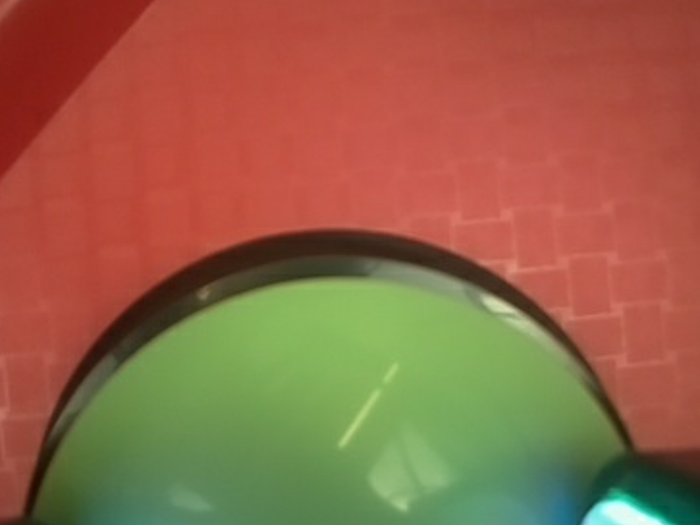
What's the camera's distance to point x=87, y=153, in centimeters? Its depth is about 10 cm.
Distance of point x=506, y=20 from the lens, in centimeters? That's 11 cm.
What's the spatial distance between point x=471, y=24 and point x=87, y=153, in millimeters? It comes to 64 mm.
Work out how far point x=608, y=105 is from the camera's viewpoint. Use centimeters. The camera is 11 cm from point x=608, y=105.
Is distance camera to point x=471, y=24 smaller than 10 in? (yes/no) yes
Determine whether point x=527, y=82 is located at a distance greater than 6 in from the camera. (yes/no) no
